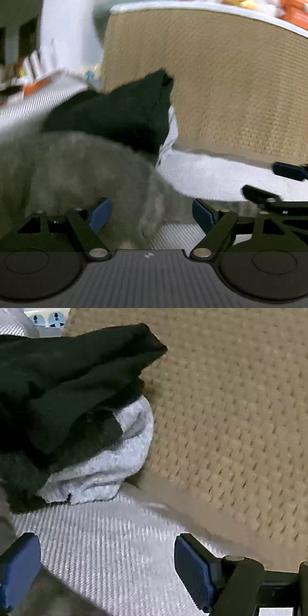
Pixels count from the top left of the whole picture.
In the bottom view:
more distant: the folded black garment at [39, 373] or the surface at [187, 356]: surface at [187, 356]
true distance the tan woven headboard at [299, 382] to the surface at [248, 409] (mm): 68
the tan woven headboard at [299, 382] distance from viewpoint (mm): 370
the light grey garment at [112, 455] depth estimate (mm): 389
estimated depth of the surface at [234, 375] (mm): 412
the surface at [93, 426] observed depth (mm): 359
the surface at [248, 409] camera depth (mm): 401
